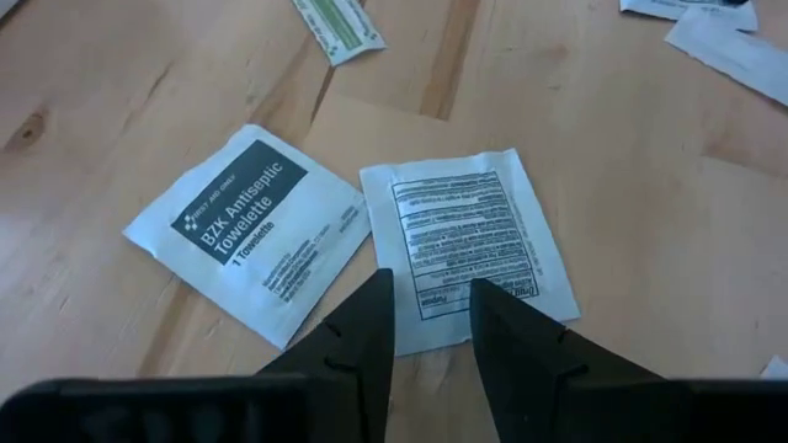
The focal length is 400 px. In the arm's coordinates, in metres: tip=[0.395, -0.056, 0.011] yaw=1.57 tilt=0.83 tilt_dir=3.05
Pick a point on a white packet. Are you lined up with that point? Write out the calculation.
White packet: at (469, 246)
Going straight down, the gripper lands at: (433, 295)
Gap right in the image ≈ 0.011 m
Gap up in the image ≈ 0.015 m
Image right, in the arm's axes = (cos(yaw), sin(yaw)) = (cos(1.57), sin(1.57)) = (0.001, 1.000)
Image up, in the arm's axes = (-sin(yaw), cos(yaw)) = (-1.000, 0.001)
Move = gap right * image right + gap up * image up = 0.011 * (0.001, 1.000) + 0.015 * (-1.000, 0.001) = (-0.015, 0.011) m
New position = tip + move = (0.395, -0.056) + (-0.015, 0.011) = (0.380, -0.045) m
Length of the move = sqrt((-0.015)^2 + 0.011^2) = 0.019 m
Lined up (within 0.02 m)? 0.019 < 0.02, so yes
